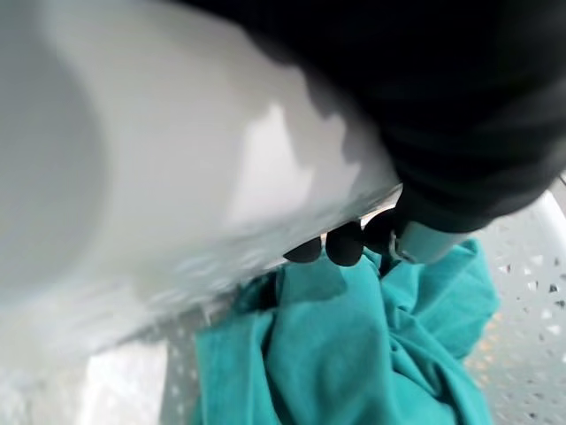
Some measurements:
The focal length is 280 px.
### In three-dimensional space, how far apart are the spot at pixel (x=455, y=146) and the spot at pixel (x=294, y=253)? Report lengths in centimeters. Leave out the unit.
6.7

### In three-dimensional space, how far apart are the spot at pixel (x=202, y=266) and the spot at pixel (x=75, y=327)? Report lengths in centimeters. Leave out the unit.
3.7

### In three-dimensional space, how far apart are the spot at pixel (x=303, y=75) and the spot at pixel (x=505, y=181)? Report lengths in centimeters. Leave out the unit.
4.9

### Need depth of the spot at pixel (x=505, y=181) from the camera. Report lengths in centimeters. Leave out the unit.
6.0

